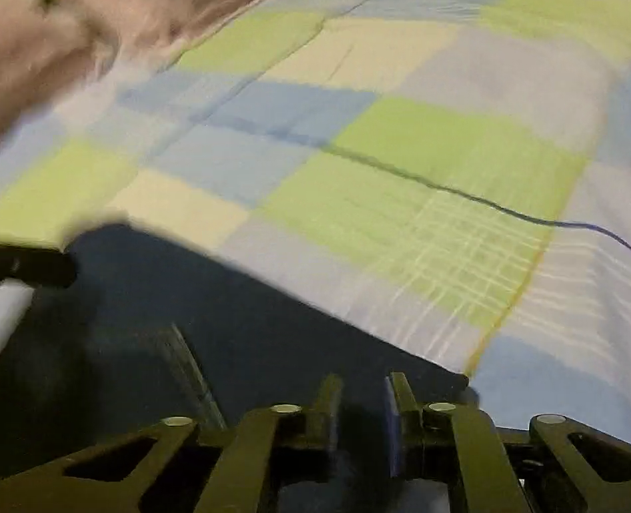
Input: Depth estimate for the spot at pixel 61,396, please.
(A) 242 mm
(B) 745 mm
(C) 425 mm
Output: A
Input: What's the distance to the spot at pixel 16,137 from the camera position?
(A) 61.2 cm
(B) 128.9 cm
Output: A
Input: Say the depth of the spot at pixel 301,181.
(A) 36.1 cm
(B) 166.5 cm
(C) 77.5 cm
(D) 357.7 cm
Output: A
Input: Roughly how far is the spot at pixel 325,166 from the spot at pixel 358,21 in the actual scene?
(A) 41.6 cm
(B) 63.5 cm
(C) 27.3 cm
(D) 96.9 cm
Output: C
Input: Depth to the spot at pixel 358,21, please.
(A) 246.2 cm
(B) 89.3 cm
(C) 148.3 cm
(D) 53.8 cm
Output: D
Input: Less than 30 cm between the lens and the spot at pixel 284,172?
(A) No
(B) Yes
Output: A
